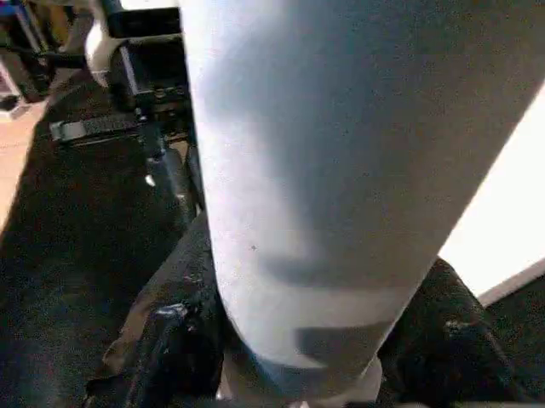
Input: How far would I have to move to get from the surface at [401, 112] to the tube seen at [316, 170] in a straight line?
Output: 1.3cm
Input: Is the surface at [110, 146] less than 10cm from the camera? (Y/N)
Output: N
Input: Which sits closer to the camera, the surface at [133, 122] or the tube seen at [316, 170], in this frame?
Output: The tube seen at [316, 170]
